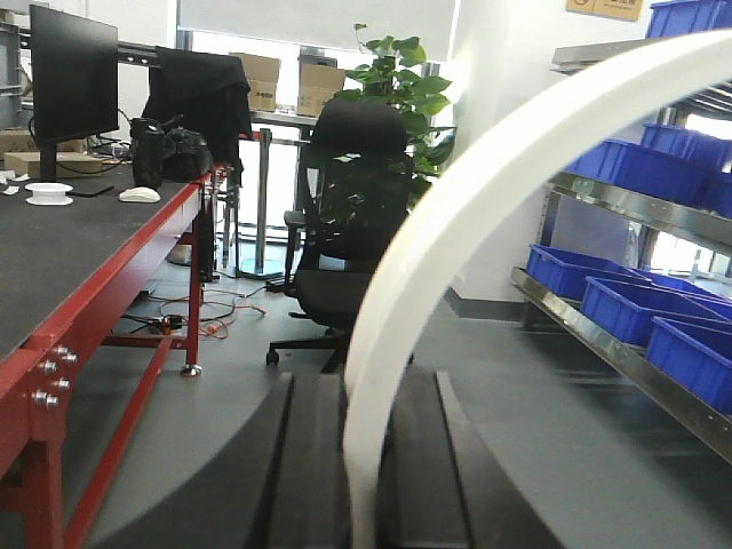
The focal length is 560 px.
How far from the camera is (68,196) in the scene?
1485 mm

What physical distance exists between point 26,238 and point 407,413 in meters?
1.20

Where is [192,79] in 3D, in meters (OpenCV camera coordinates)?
(-0.727, -0.793, 2.624)

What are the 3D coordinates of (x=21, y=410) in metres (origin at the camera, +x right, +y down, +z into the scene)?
(-0.390, 0.190, 0.677)

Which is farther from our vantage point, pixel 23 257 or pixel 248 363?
pixel 248 363

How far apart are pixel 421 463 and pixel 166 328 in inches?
106.20

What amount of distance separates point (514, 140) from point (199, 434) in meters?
2.06

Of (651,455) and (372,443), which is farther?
(651,455)

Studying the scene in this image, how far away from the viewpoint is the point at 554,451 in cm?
212.5

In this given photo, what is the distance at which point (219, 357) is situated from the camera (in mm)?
2514

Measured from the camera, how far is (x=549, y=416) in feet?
7.76

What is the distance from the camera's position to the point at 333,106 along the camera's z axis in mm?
2345

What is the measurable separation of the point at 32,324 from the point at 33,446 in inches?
6.52

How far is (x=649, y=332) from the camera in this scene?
217.7cm

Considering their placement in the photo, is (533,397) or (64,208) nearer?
(64,208)

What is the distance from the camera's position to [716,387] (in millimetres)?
1761

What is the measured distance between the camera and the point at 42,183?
145.8 cm

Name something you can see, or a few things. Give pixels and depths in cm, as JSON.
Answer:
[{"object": "white curved PVC pipe", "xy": [390, 303], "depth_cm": 8.2}]
